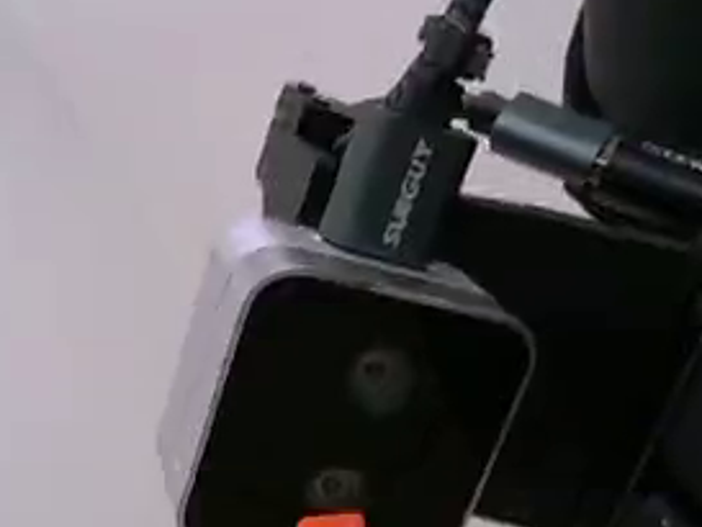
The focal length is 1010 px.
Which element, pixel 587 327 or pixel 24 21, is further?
pixel 24 21

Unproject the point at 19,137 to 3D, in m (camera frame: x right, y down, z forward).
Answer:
(-0.271, -0.101, 0.844)

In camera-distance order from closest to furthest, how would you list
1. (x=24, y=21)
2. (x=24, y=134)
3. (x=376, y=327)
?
(x=376, y=327), (x=24, y=134), (x=24, y=21)

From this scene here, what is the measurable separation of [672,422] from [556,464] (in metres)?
0.027

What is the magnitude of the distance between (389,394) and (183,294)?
0.848m

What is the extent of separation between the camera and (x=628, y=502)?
0.136 metres

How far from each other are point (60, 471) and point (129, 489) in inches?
2.99

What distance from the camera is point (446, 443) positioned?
5.53 inches

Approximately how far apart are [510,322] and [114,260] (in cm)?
78.3

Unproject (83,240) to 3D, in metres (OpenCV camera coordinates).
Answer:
(-0.225, -0.018, 0.858)

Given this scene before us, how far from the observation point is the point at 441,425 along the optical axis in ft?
0.457

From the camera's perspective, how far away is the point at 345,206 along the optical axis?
13.6cm

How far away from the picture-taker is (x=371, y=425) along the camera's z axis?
0.137 metres

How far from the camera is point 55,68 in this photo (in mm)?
925

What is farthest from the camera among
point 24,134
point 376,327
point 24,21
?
point 24,21

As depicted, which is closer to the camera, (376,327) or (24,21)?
(376,327)

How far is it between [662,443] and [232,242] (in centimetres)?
6.5

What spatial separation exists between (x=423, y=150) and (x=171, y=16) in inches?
31.59

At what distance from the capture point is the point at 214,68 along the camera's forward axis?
0.906 m

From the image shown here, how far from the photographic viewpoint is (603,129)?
0.178 m

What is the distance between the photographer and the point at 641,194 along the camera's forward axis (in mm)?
173

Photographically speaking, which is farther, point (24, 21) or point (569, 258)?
point (24, 21)

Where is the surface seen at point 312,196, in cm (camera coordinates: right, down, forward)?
(-0.5, -0.9, 14.6)
